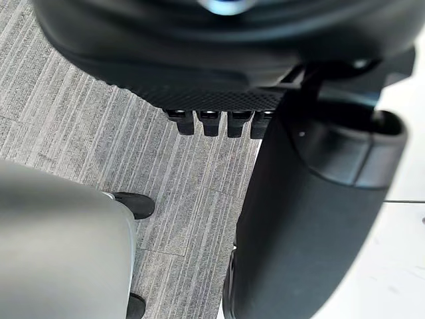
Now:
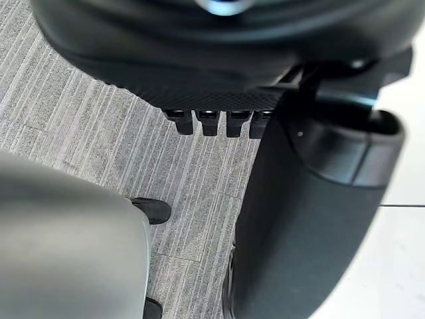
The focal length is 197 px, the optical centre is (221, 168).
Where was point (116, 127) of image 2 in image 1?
[96, 118]
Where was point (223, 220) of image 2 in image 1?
[208, 215]
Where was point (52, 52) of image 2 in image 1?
[26, 37]
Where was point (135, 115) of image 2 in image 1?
[116, 106]
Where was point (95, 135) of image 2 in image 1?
[73, 127]
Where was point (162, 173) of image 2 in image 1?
[145, 167]
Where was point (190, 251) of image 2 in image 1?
[175, 246]
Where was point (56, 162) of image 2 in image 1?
[32, 155]
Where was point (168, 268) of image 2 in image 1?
[151, 263]
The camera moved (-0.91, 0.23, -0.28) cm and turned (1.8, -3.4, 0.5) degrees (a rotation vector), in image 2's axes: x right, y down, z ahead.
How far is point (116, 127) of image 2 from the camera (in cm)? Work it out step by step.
Same point in image 1: (96, 118)
Lens distortion: small
Without the rotation = (96, 118) rotated by (-1.8, 3.4, -0.5) degrees = (112, 127)
Parallax in x = 112 − 116 = -4 px, too small to triangulate
Estimated depth ≈ 55.1 cm
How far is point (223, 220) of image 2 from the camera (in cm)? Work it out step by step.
Same point in image 1: (208, 215)
Lens distortion: small
Without the rotation = (208, 215) rotated by (-1.8, 3.4, -0.5) degrees = (220, 222)
Parallax in x = 220 − 223 = -3 px, too small to triangulate
Estimated depth ≈ 60.2 cm
